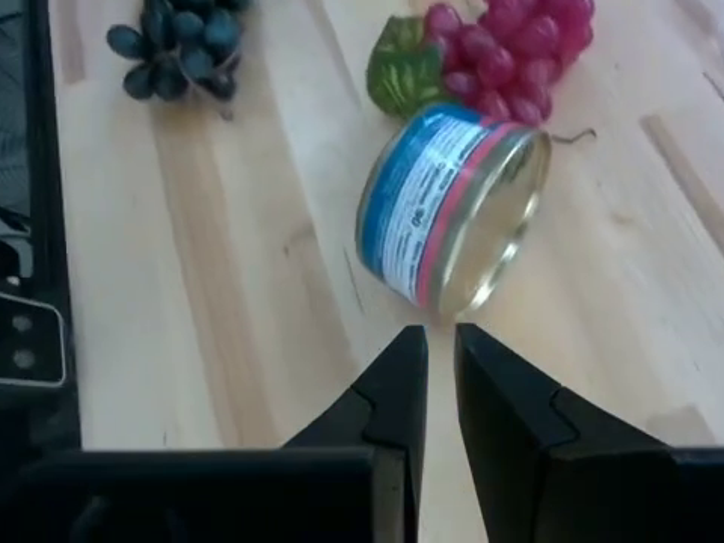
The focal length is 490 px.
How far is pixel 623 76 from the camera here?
0.25 meters

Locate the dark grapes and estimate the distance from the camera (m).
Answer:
(180, 50), 0.279 m

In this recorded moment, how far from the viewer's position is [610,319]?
21.4cm

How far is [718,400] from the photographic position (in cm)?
19.4

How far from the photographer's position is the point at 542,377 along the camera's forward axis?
7.7 cm

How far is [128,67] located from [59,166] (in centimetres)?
7.9

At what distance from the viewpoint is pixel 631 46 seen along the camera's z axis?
25.7cm

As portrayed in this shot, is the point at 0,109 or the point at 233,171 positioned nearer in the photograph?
the point at 233,171

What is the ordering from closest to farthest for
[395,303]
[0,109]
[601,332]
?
[601,332] → [395,303] → [0,109]

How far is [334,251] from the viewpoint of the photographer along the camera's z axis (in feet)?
0.84

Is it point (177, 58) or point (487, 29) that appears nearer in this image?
point (487, 29)

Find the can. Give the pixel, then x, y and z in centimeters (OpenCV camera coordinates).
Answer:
(450, 208), at (3.0, -2.1, 16.2)

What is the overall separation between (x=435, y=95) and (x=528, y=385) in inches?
7.48

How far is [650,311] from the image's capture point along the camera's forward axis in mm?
211

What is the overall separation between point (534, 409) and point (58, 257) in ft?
0.98

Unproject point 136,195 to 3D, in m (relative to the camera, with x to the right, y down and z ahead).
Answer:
(-0.130, -0.044, 0.296)

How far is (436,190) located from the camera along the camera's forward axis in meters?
0.17

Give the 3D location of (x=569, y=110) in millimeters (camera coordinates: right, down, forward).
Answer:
(110, -85, 252)

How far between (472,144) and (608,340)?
4.47 inches
